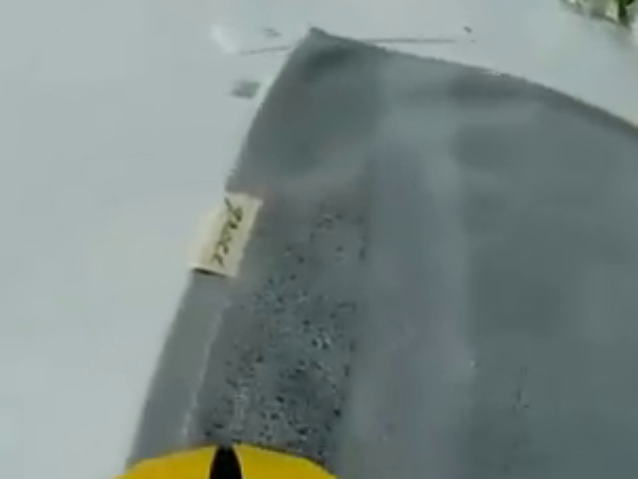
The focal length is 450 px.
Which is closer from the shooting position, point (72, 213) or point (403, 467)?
point (403, 467)

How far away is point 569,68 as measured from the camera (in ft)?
1.23

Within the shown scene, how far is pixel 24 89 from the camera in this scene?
0.24m

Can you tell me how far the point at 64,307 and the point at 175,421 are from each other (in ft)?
0.21

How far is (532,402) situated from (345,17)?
0.34m

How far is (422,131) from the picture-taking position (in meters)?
0.22

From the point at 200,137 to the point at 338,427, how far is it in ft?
0.52

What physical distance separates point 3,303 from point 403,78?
24.0cm

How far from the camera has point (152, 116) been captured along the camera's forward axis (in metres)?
0.23

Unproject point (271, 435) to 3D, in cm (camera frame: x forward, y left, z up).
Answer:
(11.9, 1.2, -5.7)

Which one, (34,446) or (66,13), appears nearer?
(34,446)

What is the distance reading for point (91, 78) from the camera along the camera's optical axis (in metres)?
0.25

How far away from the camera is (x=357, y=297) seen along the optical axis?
15.4cm

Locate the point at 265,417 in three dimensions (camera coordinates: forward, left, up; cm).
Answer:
(12.3, 1.5, -5.2)

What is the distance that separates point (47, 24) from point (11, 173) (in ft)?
0.76

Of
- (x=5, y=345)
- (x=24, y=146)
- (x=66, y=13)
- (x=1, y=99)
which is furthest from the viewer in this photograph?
(x=66, y=13)

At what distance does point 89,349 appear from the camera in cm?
13.5

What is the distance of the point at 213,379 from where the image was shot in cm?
12.9

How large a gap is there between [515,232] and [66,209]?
200 millimetres

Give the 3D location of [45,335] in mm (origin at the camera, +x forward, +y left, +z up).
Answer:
(135, 97, -35)

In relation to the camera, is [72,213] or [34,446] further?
[72,213]

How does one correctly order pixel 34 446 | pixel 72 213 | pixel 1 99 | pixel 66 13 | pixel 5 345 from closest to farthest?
pixel 34 446
pixel 5 345
pixel 72 213
pixel 1 99
pixel 66 13

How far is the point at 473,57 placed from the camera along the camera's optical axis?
33.7 cm
